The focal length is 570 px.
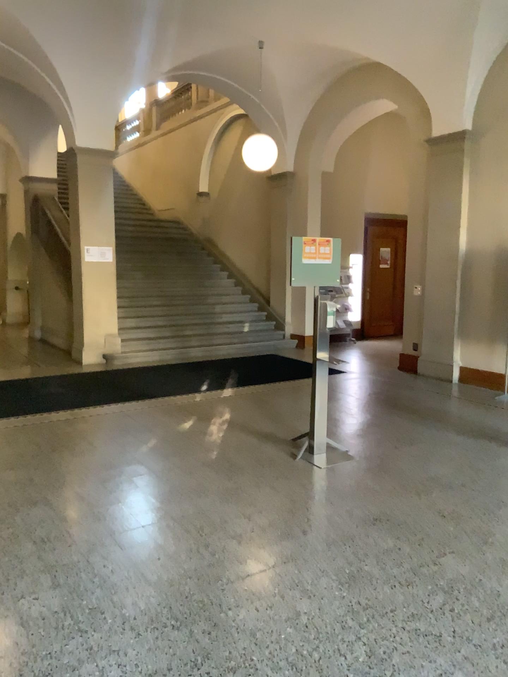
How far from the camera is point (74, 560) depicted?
117 inches

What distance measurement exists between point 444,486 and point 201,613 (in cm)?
220

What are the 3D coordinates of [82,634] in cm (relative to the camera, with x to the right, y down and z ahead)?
(-72, 129, 239)

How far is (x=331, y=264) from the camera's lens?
15.3ft

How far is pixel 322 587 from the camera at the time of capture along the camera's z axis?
278cm

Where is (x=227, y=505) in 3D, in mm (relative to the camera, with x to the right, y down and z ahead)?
(-166, 1139, 3699)

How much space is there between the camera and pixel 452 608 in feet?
8.63

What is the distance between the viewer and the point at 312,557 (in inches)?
120

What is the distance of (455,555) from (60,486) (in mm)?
2591

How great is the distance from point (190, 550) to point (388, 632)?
3.75 feet

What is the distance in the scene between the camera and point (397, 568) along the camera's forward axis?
9.71 feet

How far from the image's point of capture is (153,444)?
4.91m

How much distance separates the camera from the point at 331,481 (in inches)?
162

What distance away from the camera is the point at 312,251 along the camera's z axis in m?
4.57

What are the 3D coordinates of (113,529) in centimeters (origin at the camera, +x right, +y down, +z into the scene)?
(-82, 117, 334)
